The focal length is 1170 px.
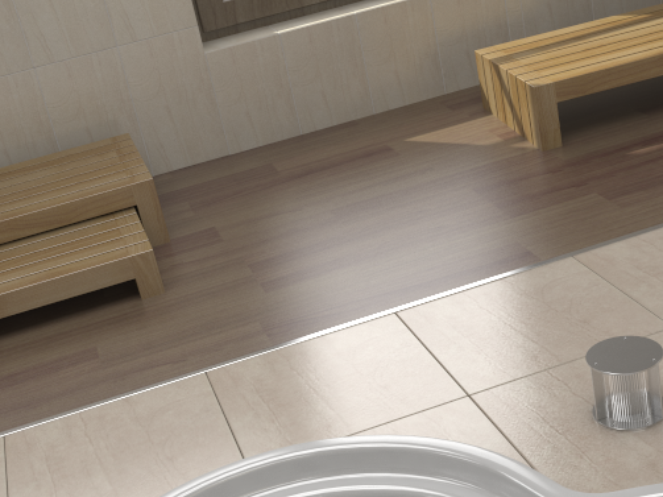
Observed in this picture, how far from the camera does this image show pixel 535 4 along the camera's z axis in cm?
465

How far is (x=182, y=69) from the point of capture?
14.2 ft

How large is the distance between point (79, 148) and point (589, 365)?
243 cm

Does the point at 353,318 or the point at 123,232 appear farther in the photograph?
the point at 123,232

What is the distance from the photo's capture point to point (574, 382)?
2477 millimetres

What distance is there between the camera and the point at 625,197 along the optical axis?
11.0 feet

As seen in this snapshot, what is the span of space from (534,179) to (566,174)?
97mm

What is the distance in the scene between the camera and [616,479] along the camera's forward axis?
2138mm

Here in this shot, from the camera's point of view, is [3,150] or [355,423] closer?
[355,423]

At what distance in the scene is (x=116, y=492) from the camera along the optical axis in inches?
96.2

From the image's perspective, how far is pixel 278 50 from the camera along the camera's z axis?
174 inches

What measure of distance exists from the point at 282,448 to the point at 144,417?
442 mm

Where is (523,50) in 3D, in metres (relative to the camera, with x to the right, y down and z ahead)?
(0.68, -0.70, 4.18)

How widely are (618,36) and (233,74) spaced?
1402mm

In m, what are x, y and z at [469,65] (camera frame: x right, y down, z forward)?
(0.55, -0.72, 4.65)

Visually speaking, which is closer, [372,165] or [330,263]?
[330,263]

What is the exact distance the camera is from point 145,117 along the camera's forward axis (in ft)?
14.3

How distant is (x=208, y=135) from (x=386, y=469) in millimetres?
2316

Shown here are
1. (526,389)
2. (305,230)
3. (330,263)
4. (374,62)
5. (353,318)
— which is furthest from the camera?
(374,62)

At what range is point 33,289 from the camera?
327cm

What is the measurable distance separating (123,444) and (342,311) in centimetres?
70

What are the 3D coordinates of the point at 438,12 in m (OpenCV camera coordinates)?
(0.41, -0.91, 4.55)

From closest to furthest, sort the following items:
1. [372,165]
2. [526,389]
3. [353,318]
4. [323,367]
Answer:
[526,389] → [323,367] → [353,318] → [372,165]
